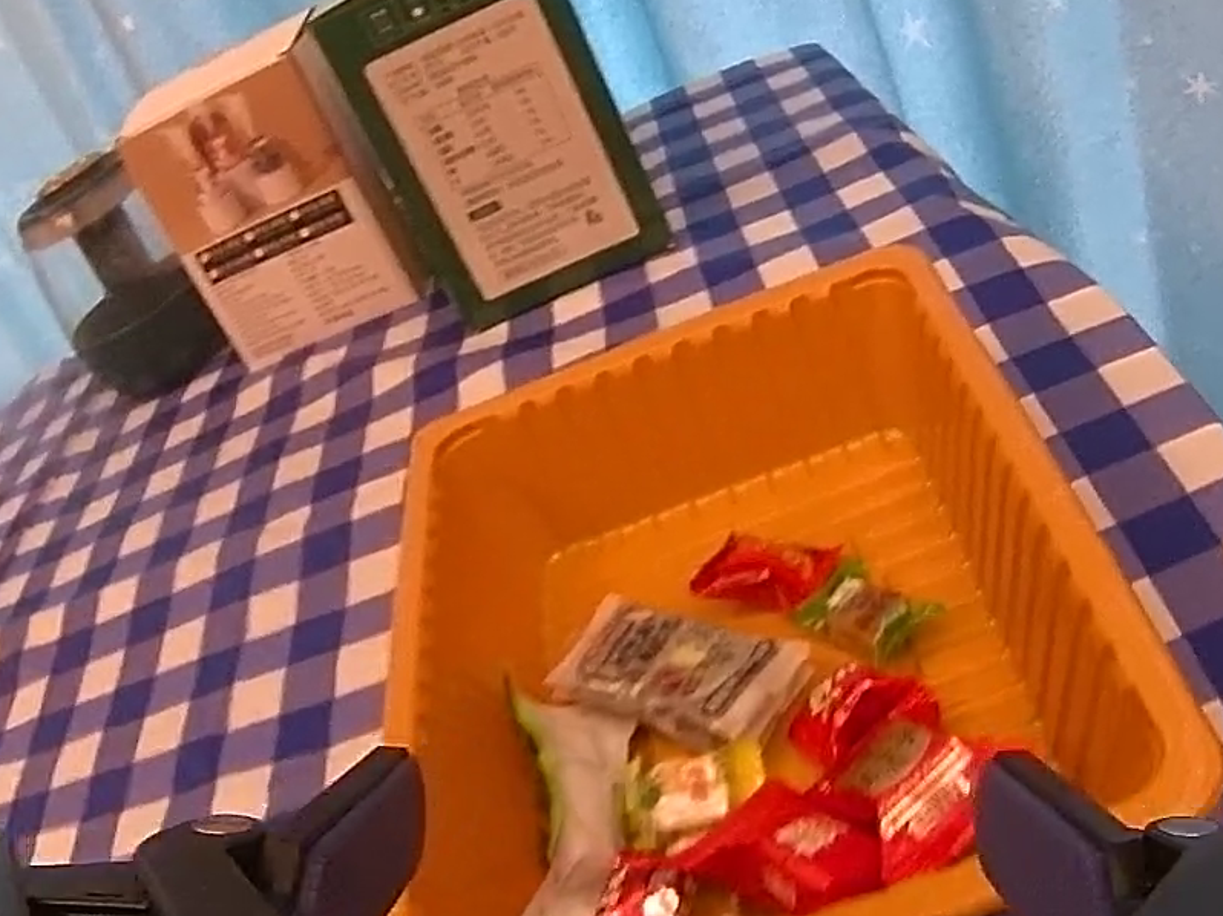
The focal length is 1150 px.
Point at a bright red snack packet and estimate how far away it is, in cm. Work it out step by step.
Position in the image: (750, 572)
Opposite edges: (703, 564), (826, 582)
Apparent size = √((826 - 703)² + (582 - 564)²) = 124 px
Actual size ≈ 4.4 cm
Distance from the camera = focal length · actual size / apparent size = 1150 · 4.4 / 124 = 40.8 cm
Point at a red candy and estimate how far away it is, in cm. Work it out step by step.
Position in the image: (852, 703)
Opposite edges: (793, 739), (922, 682)
Apparent size = √((922 - 793)² + (739 - 682)²) = 141 px
Actual size ≈ 4.5 cm
Distance from the camera = focal length · actual size / apparent size = 1150 · 4.5 / 141 = 36.7 cm
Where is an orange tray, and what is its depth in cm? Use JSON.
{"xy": [836, 406], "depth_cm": 45.8}
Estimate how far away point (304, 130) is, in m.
0.640
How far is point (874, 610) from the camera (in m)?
0.378
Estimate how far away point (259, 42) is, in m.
0.651
